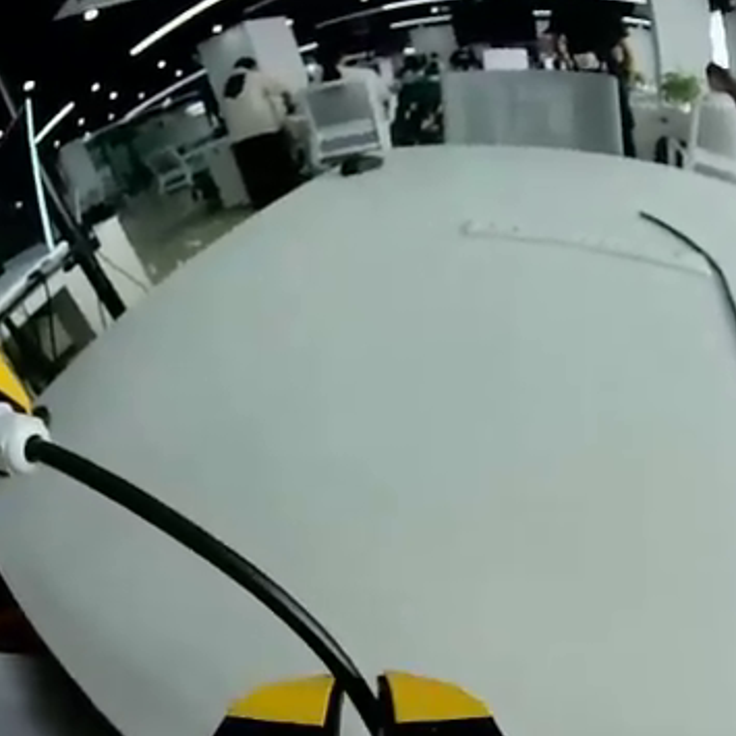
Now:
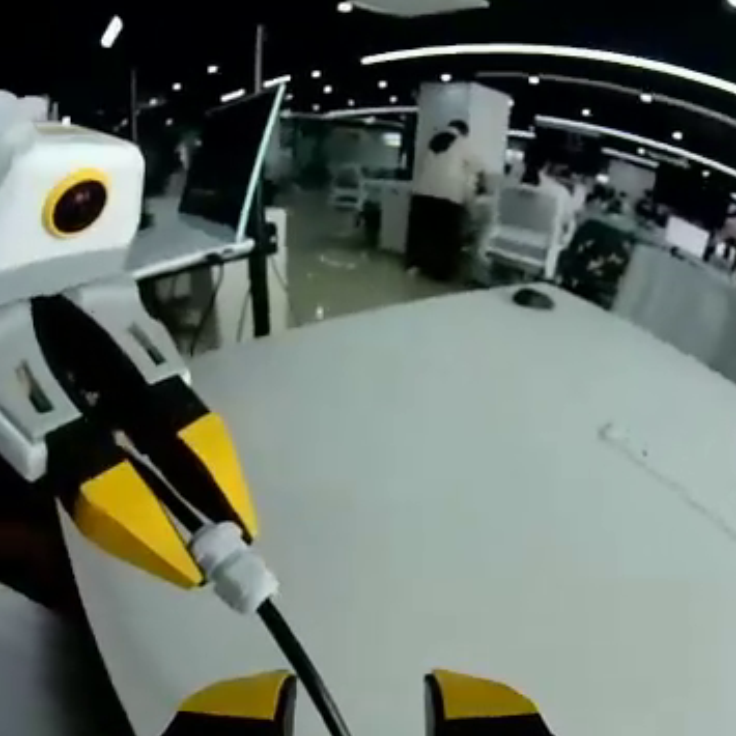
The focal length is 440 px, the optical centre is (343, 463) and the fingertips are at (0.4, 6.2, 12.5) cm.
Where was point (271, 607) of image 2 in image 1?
[54, 452]
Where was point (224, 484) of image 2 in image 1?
out of view
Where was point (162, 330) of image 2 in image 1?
out of view
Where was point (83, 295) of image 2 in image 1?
out of view
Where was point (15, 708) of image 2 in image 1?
out of view
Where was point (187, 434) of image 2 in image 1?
out of view
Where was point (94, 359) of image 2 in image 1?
out of view
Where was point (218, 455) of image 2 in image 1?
out of view
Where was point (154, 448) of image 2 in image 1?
out of view
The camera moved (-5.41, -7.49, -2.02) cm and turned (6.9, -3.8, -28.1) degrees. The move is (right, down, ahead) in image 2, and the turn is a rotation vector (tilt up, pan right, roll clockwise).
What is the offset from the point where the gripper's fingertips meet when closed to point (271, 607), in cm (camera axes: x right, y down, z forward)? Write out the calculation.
Match in image 1: (54, 452)
Lens distortion: too large to triangulate
Depth: about 13.7 cm
Right of the camera: about -2.3 cm
Down from the camera: about 4.7 cm
Offset = (right, down, depth) - fingertips = (-2.3, 4.7, 13.7) - (0.4, 6.2, 12.5) = (-2.7, -1.5, 1.2) cm
Between the fingers? maybe
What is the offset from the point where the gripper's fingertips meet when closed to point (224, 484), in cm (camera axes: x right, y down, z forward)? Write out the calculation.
Match in image 1: out of view, so can't triangulate
Depth: about 14.4 cm
Right of the camera = (x - centre x) * depth / focal length = (224 - 343) * 14.4 / 440 = -3.9 cm
Down from the camera = (y - centre y) * depth / focal length = (484 - 463) * 14.4 / 440 = 0.7 cm
Offset = (right, down, depth) - fingertips = (-3.9, 0.7, 14.4) - (0.4, 6.2, 12.5) = (-4.3, -5.5, 1.9) cm
Between the fingers? no
